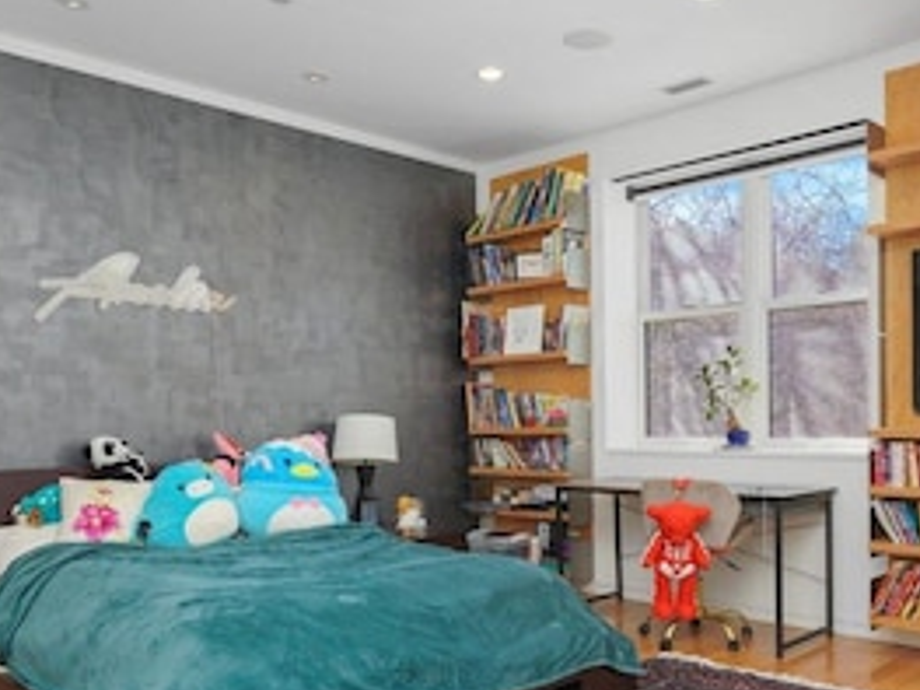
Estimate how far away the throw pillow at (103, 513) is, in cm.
383.4
